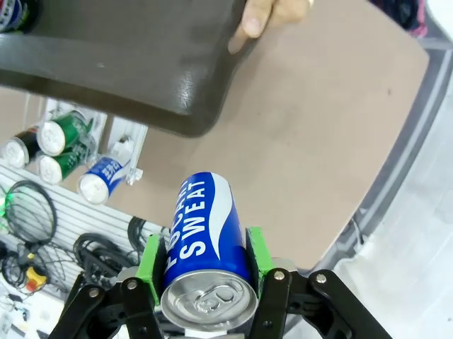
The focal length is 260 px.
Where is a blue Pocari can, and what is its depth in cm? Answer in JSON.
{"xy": [208, 296], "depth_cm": 11.2}
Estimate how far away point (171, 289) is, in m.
0.108
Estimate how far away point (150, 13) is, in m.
0.254
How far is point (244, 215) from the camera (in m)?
0.536
